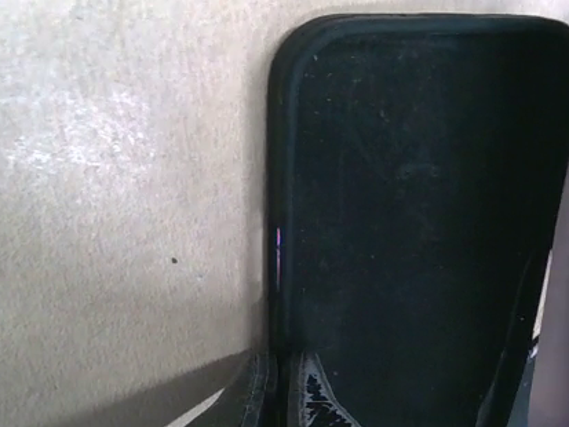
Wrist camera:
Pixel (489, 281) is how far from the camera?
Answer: 17 cm.
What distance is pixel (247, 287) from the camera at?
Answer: It's roughly 14 cm from the lens.
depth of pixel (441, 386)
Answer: Roughly 17 cm.
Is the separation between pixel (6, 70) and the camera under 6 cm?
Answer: No
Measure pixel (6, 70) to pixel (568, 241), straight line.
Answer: Somewhere around 12 cm.
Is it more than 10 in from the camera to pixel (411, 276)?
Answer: No
